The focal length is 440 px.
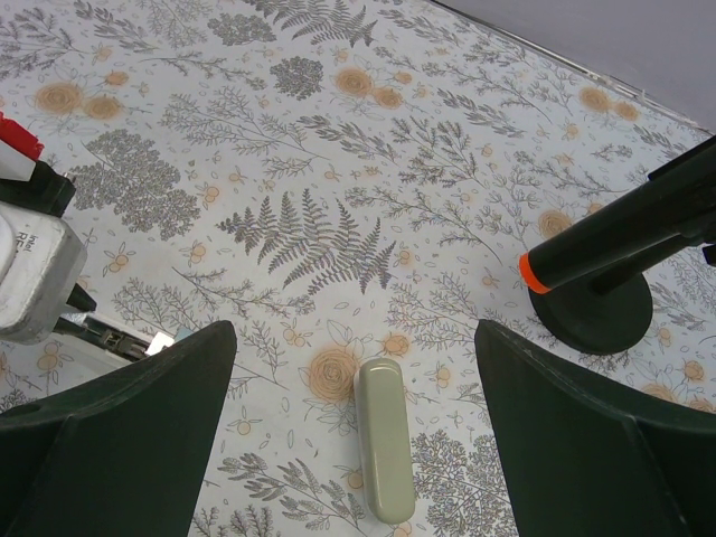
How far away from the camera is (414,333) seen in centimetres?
36.7

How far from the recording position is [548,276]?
0.302 meters

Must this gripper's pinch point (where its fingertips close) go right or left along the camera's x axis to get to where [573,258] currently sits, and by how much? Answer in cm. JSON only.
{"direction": "right", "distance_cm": 14.3}

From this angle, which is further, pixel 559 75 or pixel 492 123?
pixel 559 75

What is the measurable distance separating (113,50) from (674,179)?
0.502 meters

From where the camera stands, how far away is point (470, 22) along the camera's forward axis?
54.5cm

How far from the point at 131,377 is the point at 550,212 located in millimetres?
432

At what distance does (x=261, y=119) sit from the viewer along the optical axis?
435 mm

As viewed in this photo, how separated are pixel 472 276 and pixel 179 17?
42.0cm

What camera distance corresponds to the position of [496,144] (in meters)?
0.466

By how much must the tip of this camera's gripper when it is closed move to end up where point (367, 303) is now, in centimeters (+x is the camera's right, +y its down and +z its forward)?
(0.9, 0.6, 22.2)

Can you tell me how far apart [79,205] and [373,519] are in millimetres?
344

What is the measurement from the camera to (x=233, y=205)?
391 mm

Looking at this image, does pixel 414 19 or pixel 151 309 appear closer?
pixel 151 309

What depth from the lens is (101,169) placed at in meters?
0.387

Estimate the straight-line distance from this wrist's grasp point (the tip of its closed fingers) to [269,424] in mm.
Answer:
205

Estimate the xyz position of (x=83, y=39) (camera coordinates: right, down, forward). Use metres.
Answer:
(-0.281, -0.238, 0.443)

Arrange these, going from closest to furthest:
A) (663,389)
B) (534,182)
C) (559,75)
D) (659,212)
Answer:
1. (659,212)
2. (663,389)
3. (534,182)
4. (559,75)

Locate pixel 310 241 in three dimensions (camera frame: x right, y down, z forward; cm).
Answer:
(-4.2, -2.8, 38.8)

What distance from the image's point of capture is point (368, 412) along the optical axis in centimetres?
29.1

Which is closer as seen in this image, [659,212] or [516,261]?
[659,212]

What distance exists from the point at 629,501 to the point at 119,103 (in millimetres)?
486

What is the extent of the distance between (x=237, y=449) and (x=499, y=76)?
480mm

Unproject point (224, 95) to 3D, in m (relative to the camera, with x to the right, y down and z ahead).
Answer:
(-0.135, -0.179, 0.441)

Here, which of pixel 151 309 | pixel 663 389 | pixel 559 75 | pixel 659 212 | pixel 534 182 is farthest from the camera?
pixel 559 75

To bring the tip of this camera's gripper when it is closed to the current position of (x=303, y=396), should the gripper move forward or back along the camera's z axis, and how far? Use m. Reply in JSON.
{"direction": "forward", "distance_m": 0.184}

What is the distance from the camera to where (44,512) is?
63 mm
